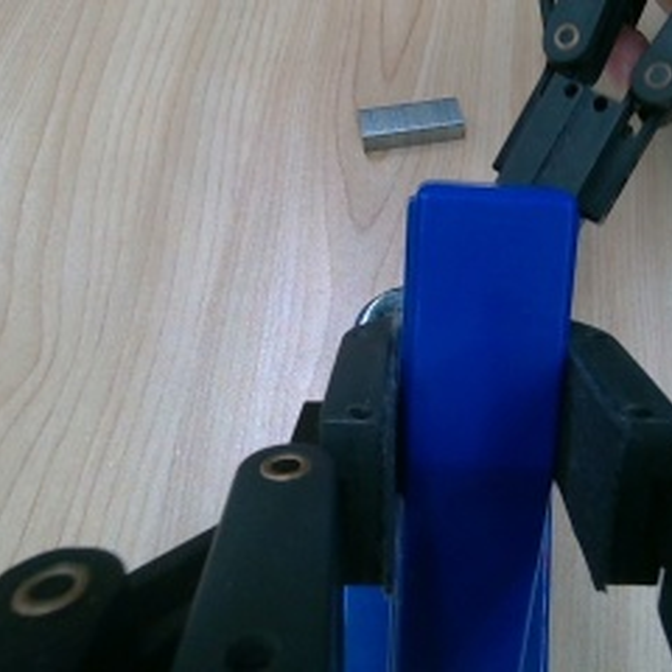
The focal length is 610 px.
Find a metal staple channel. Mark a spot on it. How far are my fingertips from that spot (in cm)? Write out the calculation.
Where the fingertips would meet: at (461, 376), depth ≈ 11.4 cm
Metal staple channel: at (424, 121), depth ≈ 21.0 cm
Ahead = object depth − fingertip depth = 21.0 − 11.4 = 9.6 cm
Right of the fingertips ≈ -0.5 cm
Down from the fingertips ≈ -8.2 cm
Total distance = √(ahead² + right² + down²) = √(9.6² + (-0.5)² + (-8.2)²) = 12.6 cm
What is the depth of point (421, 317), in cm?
7.6
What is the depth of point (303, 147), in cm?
21.4
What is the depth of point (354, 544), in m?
0.07
